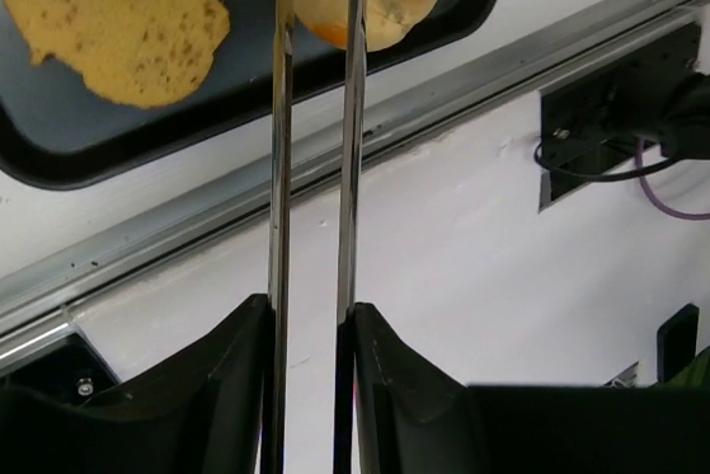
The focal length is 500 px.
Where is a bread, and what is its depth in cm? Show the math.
Pixel: (114, 8)
Edge pixels: (15, 24), (229, 24)
Size in pixels = 229 - 15 = 214 px
True size ≈ 10.3 cm
Depth = focal length × true size / size in pixels = 500 × 10.3 / 214 = 24.1 cm
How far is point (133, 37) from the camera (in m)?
0.26
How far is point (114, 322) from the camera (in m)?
0.35
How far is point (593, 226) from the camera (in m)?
0.55
